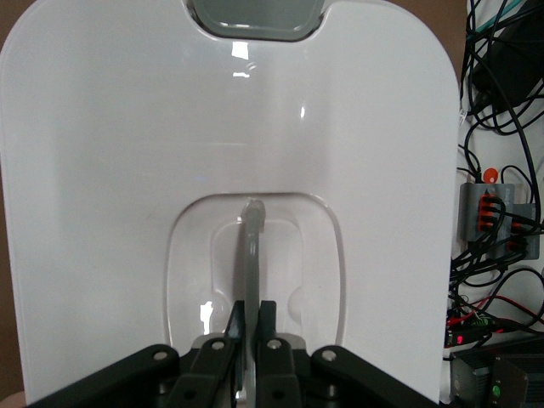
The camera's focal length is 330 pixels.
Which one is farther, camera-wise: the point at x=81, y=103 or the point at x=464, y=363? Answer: the point at x=464, y=363
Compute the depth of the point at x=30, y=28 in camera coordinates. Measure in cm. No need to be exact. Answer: about 15 cm
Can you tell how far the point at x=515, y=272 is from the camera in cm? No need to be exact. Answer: about 57 cm
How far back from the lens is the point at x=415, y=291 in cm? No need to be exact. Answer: about 18 cm
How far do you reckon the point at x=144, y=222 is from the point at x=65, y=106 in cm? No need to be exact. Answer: about 6 cm
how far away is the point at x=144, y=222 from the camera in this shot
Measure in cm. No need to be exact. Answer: about 16 cm
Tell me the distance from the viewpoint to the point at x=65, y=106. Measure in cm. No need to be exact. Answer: about 15 cm
